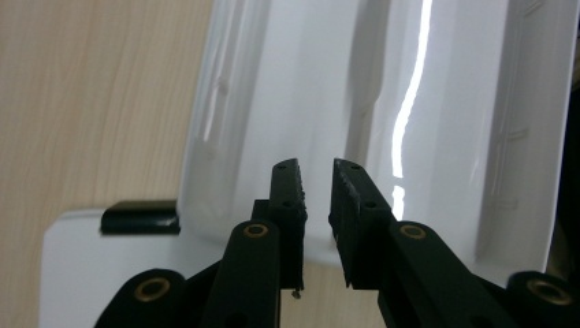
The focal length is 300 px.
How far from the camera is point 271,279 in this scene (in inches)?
2.35

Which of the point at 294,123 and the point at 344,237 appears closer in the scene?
the point at 344,237

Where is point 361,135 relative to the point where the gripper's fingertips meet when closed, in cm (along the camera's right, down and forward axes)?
(5.5, -3.2, 15.5)

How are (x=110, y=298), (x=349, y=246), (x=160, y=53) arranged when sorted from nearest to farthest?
1. (x=349, y=246)
2. (x=110, y=298)
3. (x=160, y=53)

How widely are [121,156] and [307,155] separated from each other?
17.9 centimetres

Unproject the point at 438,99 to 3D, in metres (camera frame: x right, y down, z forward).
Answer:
(0.138, -0.059, 0.271)

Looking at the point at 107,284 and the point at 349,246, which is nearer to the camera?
the point at 349,246

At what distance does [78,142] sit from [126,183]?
64 mm

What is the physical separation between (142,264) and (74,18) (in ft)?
0.83

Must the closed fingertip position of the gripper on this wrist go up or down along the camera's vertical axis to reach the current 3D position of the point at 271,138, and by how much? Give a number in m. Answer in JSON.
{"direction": "up", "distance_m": 0.029}

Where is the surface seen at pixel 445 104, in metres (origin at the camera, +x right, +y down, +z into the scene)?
(0.144, -0.054, 0.271)

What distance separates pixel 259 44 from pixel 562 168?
13.98 inches

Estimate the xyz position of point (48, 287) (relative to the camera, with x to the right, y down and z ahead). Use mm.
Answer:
(-206, 107, 253)

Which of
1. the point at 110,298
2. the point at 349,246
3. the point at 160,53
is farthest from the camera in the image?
the point at 160,53

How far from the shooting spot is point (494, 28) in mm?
271

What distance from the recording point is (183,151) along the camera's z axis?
281 millimetres

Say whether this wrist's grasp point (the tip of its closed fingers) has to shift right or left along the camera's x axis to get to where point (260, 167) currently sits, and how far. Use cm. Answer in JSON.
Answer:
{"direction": "left", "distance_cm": 3.6}

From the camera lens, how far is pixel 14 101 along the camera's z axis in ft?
0.95

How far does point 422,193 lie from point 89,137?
0.32 metres

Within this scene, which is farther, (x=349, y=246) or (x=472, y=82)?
(x=472, y=82)

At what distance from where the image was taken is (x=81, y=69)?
29.2 cm

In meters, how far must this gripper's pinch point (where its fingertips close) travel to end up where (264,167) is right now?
0.16

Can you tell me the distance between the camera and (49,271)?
0.26 metres

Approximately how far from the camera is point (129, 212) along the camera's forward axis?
25.3 centimetres

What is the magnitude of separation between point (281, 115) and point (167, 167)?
11.9 cm

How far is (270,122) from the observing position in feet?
0.90

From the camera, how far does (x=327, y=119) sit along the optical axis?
27.4 centimetres
